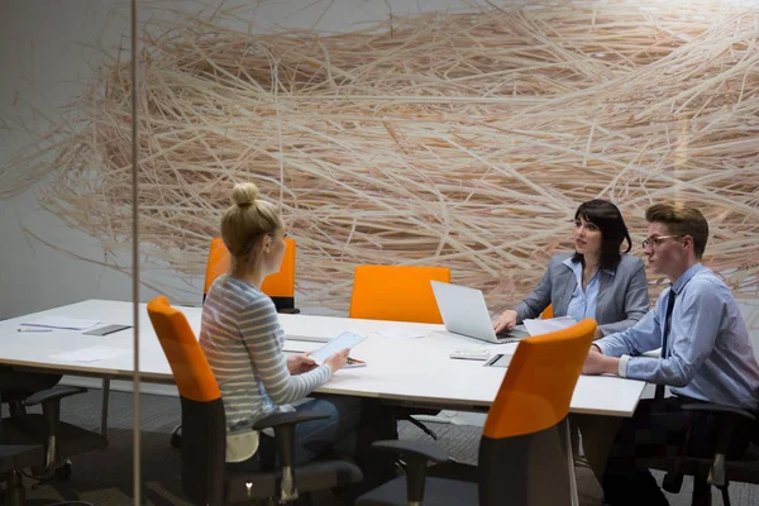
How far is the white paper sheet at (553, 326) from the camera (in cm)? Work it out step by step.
Endpoints: (524, 325), (577, 321)
Physical size ≈ 19.2 cm
Size in the image = √((577 − 524)² + (325 − 321)²) = 53 px
Focal length ≈ 790 px
Distance from the camera = focal length × physical size ÷ size in the image = 790 × 19.2 ÷ 53 = 286.2 cm
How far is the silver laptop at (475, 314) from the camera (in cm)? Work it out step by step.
Endpoints: (430, 281), (527, 335)
Physical size ≈ 43.6 cm
Size in the image = √((527 − 430)² + (335 − 281)²) = 111 px
Distance from the camera = focal length × physical size ÷ size in the image = 790 × 43.6 ÷ 111 = 310.3 cm
